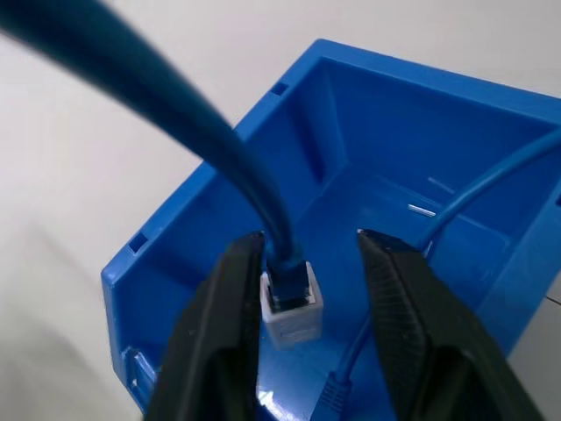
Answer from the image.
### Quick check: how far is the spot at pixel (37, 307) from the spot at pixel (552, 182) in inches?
approximately 12.2 inches

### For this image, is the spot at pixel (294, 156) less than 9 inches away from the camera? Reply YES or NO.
YES

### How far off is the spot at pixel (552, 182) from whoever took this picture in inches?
approximately 4.8 inches

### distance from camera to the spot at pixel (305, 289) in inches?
approximately 3.9 inches

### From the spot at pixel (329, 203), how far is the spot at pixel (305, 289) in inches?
approximately 4.2 inches

